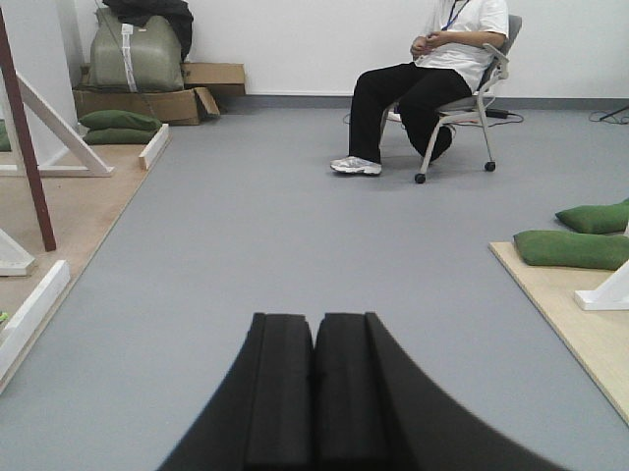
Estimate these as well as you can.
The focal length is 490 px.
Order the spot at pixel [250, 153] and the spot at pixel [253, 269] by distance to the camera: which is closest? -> The spot at pixel [253, 269]
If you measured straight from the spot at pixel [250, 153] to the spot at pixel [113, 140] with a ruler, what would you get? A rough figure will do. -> 0.8 m
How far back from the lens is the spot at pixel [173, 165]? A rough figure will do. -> 2.8 m
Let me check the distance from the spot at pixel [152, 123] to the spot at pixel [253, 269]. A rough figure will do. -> 1.6 m
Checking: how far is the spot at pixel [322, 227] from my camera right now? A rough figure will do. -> 2.1 m
